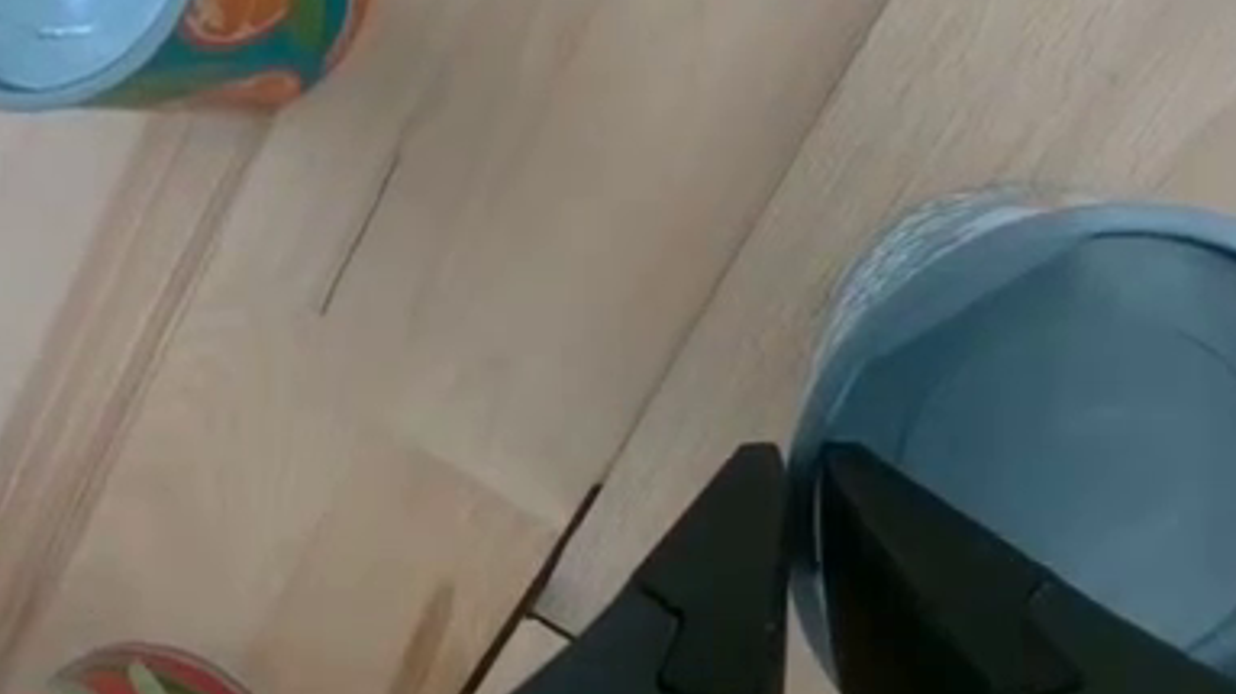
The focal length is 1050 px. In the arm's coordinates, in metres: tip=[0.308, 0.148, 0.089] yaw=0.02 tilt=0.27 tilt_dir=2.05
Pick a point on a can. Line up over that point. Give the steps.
Can: at (1137, 463)
Going straight down, the gripper lands at: (825, 353)
Gap right in the image ≈ 0.035 m
Gap up in the image ≈ 0.002 m
Image right, in the arm's axes = (cos(yaw), sin(yaw)) = (cos(0.02), sin(0.02)) = (1.000, 0.020)
Image up, in the arm's axes = (-sin(yaw), cos(yaw)) = (-0.020, 1.000)
Move = gap right × image right + gap up × image up = 0.035 × (1.000, 0.020) + 0.002 × (-0.020, 1.000) = (0.035, 0.003) m
Target = tip + move = (0.308, 0.148) + (0.035, 0.003) = (0.343, 0.151) m
Distance to move = √(0.035² + 0.003²) = 0.035 m
Lined up before moving (within 0.02 m)? 0.035 ≥ 0.02, so no
